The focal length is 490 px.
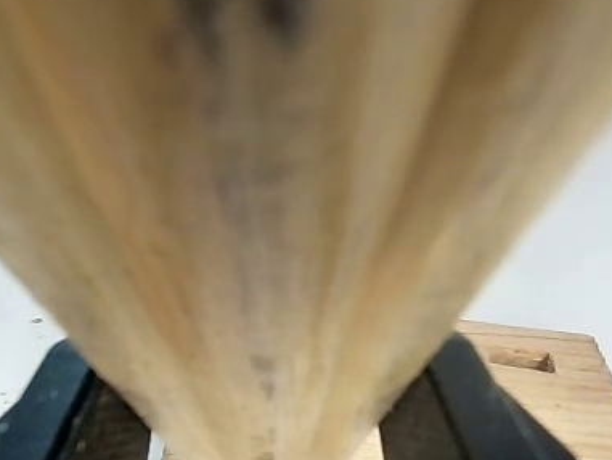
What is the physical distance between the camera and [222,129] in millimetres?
41

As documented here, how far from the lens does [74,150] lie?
0.042m

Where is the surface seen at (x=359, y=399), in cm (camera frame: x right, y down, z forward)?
(0.8, 2.5, 7.0)

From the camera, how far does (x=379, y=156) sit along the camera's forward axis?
0.044 meters

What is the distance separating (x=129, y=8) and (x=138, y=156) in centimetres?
1.1

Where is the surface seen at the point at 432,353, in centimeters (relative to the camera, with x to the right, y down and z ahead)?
(1.8, 1.8, 6.9)

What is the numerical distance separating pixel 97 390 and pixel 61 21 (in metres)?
0.046

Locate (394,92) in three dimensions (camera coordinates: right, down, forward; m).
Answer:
(0.007, -0.011, 0.041)

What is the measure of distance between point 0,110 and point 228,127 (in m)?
0.018

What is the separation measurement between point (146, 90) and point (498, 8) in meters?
0.027

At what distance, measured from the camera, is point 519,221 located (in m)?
0.056

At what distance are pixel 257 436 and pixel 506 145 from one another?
0.177 feet

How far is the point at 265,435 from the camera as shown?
72 mm

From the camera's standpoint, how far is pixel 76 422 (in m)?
0.058

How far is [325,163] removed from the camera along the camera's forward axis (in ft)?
0.143

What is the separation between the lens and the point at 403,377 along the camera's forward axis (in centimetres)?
7.0

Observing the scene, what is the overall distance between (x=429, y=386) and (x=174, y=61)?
0.172 ft

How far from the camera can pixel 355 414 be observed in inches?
2.92
